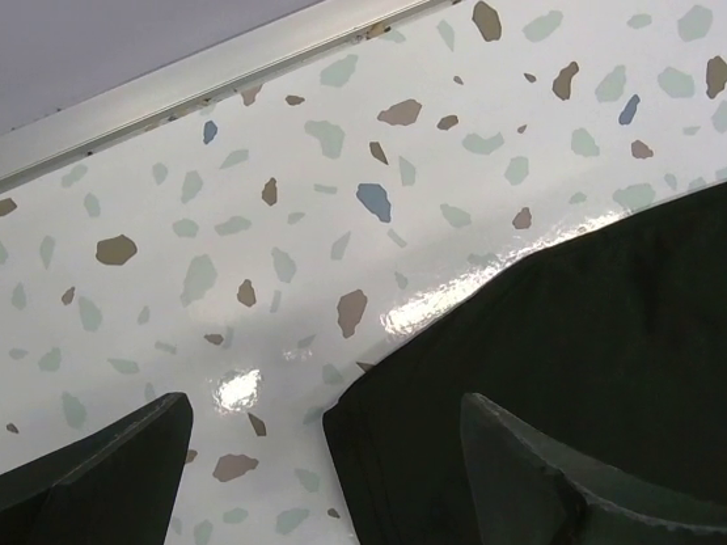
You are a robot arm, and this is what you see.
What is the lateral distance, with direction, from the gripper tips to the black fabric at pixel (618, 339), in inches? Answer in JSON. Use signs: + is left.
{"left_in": -5.2}
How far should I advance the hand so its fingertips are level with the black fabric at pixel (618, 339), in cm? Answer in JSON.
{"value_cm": 6.8}
